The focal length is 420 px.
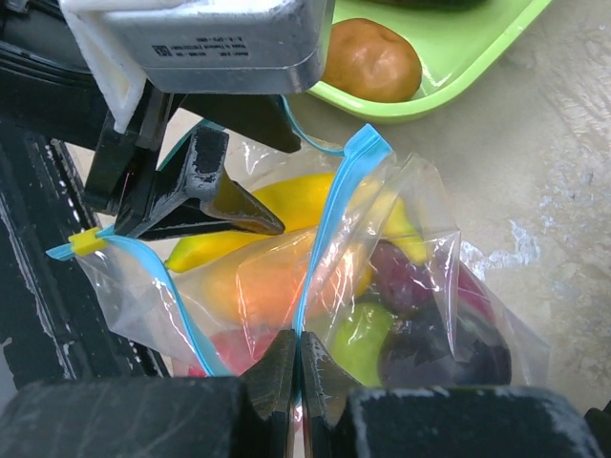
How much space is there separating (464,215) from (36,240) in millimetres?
361

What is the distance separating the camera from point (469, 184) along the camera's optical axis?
0.31m

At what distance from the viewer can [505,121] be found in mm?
307

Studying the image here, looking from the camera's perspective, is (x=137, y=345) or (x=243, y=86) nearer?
(x=243, y=86)

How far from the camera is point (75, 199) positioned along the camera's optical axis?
36.7 cm

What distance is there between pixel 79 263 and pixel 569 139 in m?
0.40

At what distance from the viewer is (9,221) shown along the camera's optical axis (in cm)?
37.3

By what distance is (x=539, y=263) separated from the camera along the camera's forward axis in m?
0.29

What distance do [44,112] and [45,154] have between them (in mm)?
290

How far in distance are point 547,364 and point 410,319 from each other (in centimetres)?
12.4

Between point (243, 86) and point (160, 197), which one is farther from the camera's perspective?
point (160, 197)

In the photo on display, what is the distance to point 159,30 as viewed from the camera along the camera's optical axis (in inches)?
2.95

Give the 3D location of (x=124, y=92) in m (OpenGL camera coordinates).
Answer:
(-0.045, 0.034, -0.102)

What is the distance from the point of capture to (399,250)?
23.8cm

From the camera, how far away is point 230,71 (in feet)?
0.28

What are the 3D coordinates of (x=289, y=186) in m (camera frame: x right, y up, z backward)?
(-0.010, 0.028, -0.275)

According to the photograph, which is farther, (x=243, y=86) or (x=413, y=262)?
(x=413, y=262)

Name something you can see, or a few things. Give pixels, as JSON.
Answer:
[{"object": "green pear", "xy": [361, 339]}, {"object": "fake food", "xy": [313, 277]}, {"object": "clear crinkly zip-top bag", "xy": [428, 219]}]
